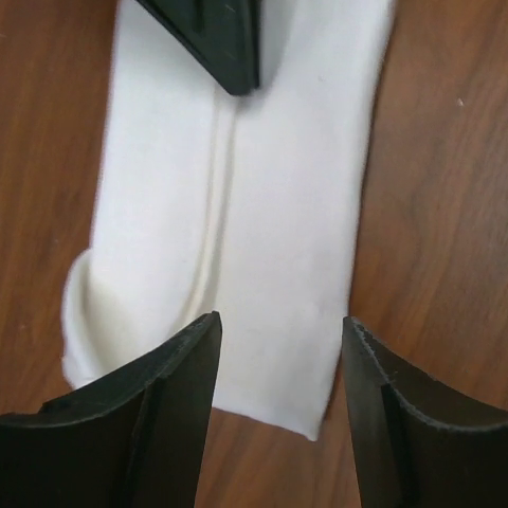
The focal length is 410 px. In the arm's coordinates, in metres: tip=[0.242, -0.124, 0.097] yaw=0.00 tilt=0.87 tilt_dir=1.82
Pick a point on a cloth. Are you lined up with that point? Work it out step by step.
Cloth: at (227, 209)
Going straight down, the gripper lands at: (327, 300)
Gap right in the image ≈ -0.060 m
Gap up in the image ≈ 0.052 m
Image right, in the arm's axes = (cos(yaw), sin(yaw)) = (cos(0.00), sin(0.00)) = (1.000, 0.000)
Image up, in the arm's axes = (-sin(yaw), cos(yaw)) = (0.000, 1.000)
Move = gap right · image right + gap up · image up = -0.060 · (1.000, 0.000) + 0.052 · (0.000, 1.000) = (-0.060, 0.052) m
New position = tip + move = (0.242, -0.124) + (-0.060, 0.052) = (0.182, -0.072) m
Length of the move = √((-0.060)² + 0.052²) = 0.079 m
Lined up (within 0.02 m)? 0.079 ≥ 0.02, so no
